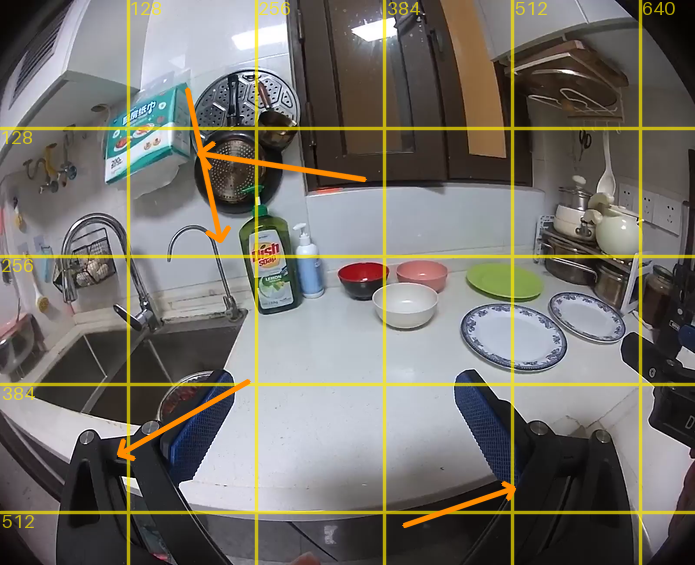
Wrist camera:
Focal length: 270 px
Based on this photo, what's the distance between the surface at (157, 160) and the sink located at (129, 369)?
49.6 centimetres
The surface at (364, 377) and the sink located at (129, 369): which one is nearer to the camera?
the surface at (364, 377)
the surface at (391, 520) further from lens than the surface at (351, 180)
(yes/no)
no
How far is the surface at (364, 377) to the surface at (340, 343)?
10.6 centimetres
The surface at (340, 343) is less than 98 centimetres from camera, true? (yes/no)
yes
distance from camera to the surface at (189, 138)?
48.6 centimetres
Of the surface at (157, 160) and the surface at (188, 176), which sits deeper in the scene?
the surface at (188, 176)
